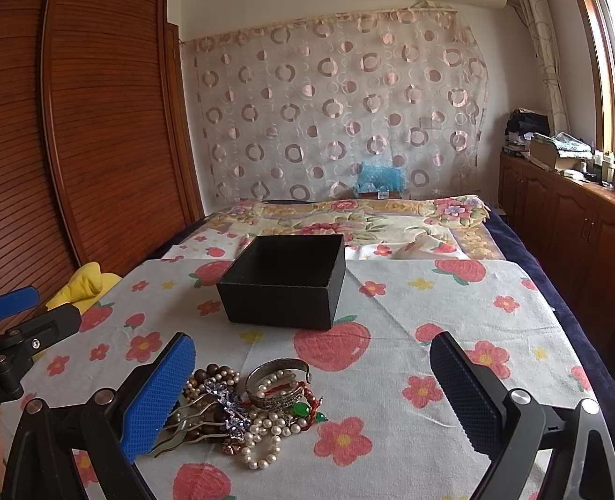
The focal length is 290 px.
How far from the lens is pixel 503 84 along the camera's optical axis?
1.518 metres

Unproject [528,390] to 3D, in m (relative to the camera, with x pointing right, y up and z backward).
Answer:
(0.197, -0.124, -0.178)

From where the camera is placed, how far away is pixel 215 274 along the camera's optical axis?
446 mm

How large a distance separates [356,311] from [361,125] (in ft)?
6.308

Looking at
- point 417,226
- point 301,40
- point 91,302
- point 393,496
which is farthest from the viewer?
point 301,40

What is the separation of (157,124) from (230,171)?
1.137m

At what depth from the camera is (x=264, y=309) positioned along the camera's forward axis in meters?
0.307

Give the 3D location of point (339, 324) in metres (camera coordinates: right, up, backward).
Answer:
(0.035, -0.082, -0.308)

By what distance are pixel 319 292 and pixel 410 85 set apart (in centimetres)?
201.0

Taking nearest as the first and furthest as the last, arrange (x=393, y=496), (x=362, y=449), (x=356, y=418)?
(x=393, y=496), (x=362, y=449), (x=356, y=418)

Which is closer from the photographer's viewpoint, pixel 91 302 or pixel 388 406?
pixel 388 406

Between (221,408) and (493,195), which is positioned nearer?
(221,408)

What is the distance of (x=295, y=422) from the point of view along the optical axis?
0.196 metres

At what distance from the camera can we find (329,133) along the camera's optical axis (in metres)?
2.003

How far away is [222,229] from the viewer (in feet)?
4.250

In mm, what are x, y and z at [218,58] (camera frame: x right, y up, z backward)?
(-721, 1527, -1857)

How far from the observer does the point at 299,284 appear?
0.382m

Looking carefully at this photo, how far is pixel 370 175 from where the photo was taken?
2059mm

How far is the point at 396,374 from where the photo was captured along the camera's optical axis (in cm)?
23.5

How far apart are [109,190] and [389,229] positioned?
3.786 feet

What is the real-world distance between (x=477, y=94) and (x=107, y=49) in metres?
2.229

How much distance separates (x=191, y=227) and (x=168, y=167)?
323 mm

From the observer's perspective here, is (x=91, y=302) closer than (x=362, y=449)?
No
